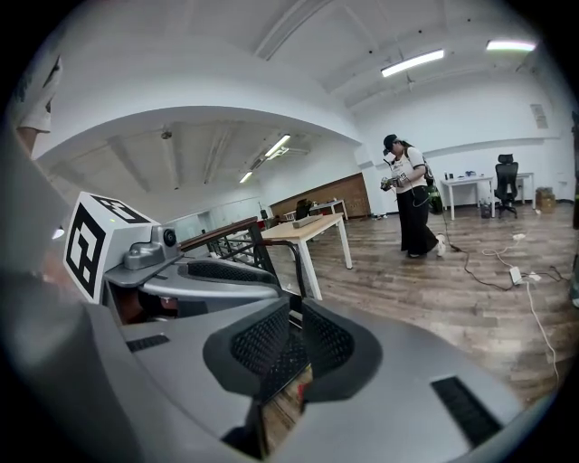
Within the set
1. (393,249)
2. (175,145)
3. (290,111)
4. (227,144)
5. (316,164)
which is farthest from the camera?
(316,164)

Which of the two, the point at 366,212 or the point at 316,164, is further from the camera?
the point at 316,164

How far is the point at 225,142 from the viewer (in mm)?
3379

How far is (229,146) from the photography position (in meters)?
3.766

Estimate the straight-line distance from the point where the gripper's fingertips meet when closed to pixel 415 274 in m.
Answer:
1.727

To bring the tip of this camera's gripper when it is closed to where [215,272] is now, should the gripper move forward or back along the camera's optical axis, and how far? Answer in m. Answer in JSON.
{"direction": "forward", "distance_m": 0.028}

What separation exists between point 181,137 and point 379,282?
4944 millimetres

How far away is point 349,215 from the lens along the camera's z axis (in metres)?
4.665

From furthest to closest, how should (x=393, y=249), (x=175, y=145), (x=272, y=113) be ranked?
(x=175, y=145) → (x=393, y=249) → (x=272, y=113)

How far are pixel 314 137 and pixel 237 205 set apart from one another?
4.570m

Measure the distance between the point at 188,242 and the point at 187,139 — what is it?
12.336ft

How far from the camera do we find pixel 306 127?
182.3cm

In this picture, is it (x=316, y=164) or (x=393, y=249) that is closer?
(x=393, y=249)

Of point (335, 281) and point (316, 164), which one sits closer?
point (335, 281)

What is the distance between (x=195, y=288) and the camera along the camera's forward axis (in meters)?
0.087

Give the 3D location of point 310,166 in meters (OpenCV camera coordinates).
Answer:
(0.746, -2.567, 4.888)

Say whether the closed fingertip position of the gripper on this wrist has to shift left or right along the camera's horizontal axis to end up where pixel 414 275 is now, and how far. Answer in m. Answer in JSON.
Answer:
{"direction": "right", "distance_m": 1.318}

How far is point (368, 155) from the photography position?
123.27 inches

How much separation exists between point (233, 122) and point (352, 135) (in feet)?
9.627

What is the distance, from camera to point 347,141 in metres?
2.783

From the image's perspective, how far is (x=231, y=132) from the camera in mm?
3044

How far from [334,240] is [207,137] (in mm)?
4403

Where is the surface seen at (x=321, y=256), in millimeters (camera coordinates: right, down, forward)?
(560, 417, 2465)

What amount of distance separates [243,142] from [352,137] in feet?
10.693

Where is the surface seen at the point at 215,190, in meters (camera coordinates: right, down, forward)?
(-3.746, -2.162, 6.112)

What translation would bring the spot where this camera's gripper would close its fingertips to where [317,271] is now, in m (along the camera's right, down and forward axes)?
(0.403, 0.510, 1.858)

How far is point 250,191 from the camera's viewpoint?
6535 millimetres
